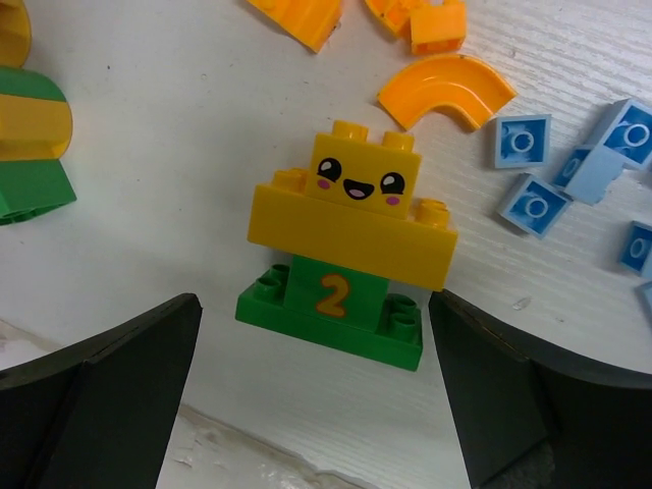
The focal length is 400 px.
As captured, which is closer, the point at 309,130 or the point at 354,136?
the point at 354,136

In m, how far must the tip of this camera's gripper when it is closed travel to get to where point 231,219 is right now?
0.048

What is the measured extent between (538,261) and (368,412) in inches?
3.66

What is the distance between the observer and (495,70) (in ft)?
0.410

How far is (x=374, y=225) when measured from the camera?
119 mm

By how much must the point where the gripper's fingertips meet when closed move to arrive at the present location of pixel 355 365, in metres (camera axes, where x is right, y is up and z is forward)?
(0.017, -0.030, 0.020)

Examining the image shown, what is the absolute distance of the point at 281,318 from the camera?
134 millimetres

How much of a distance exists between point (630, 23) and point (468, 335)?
10.8 cm

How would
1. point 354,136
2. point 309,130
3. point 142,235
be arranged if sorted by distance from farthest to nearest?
1. point 142,235
2. point 309,130
3. point 354,136

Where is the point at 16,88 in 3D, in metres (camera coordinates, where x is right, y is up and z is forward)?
(-0.114, 0.059, 0.146)

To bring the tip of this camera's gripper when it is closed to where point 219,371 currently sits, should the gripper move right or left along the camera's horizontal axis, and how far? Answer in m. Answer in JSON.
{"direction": "left", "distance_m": 0.044}

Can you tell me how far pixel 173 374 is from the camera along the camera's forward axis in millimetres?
123

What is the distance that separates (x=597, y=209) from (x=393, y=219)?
75 mm

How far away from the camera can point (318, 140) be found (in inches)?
4.64

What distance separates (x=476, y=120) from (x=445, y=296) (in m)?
0.059

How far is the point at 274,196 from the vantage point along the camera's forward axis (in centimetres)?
12.4

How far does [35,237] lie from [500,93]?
20.5 centimetres

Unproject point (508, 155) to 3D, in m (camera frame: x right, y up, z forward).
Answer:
(0.059, 0.030, 0.130)

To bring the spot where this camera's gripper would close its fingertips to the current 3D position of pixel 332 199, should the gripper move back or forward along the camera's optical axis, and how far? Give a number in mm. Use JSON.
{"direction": "back", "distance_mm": 29}

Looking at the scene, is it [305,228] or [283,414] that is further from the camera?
[283,414]

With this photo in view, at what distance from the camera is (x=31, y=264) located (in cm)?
19.0

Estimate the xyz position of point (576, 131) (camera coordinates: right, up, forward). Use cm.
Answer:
(8.2, 3.8, 13.2)

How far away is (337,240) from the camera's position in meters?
0.122

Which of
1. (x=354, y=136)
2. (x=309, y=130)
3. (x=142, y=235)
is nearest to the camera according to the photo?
(x=354, y=136)

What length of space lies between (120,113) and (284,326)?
0.361ft

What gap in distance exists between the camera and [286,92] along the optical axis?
0.482 feet
